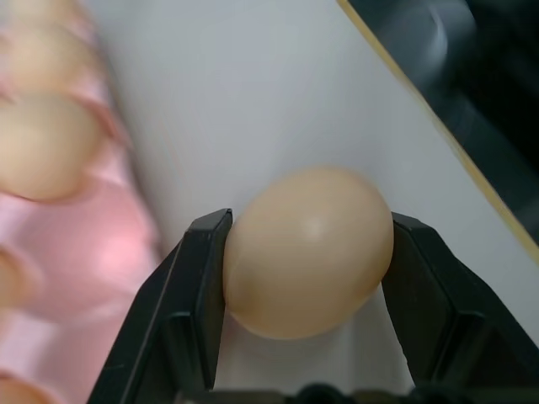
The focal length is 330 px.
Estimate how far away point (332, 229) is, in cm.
7.5
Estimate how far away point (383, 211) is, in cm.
8.3
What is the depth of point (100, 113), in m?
0.136
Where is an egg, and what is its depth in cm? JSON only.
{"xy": [309, 246], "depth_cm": 7.5}
